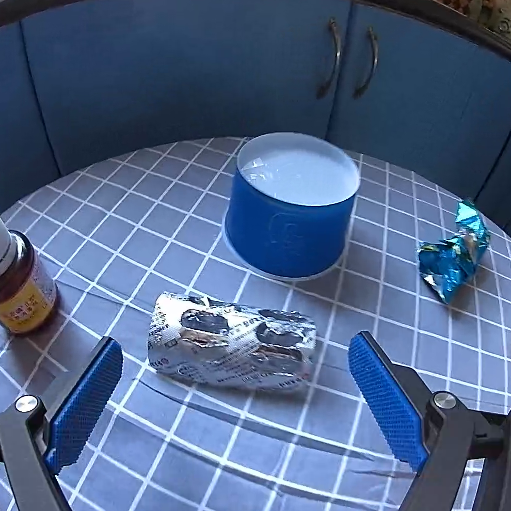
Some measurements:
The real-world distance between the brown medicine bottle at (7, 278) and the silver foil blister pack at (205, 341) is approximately 98 millimeters.
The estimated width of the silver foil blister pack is 39 millimeters.
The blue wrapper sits 167 millimeters from the camera.
